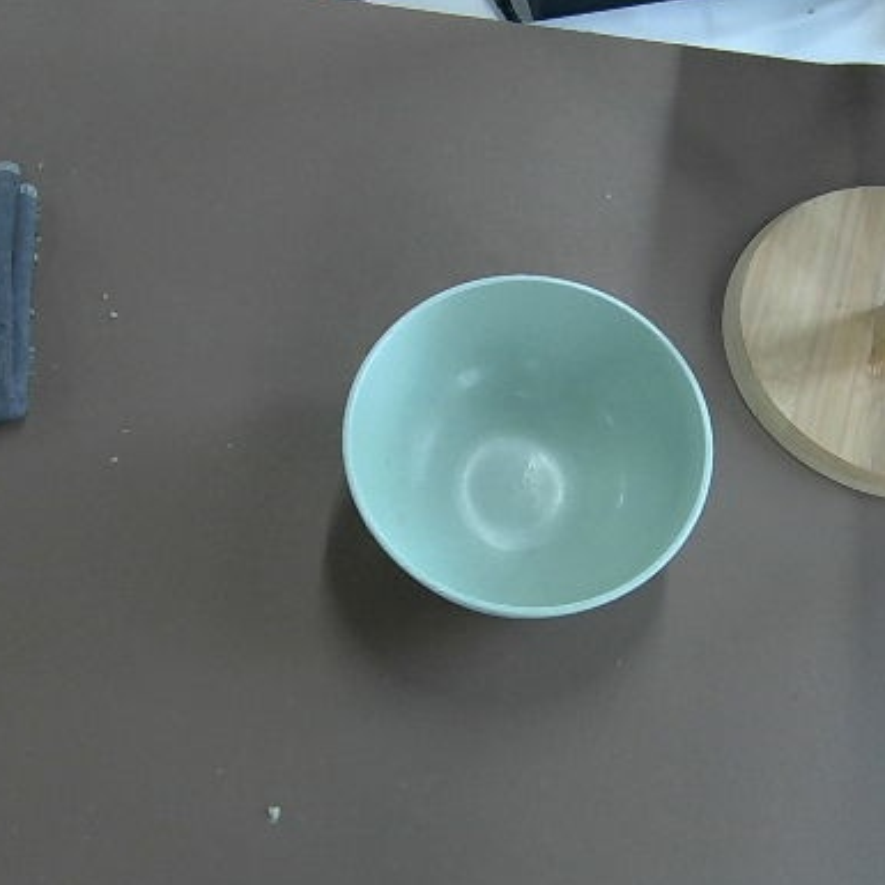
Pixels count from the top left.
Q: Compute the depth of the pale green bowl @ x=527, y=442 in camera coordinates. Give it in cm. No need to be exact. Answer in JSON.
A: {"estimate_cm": 43}
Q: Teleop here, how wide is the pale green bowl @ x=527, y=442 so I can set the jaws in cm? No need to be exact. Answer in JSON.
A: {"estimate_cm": 13}
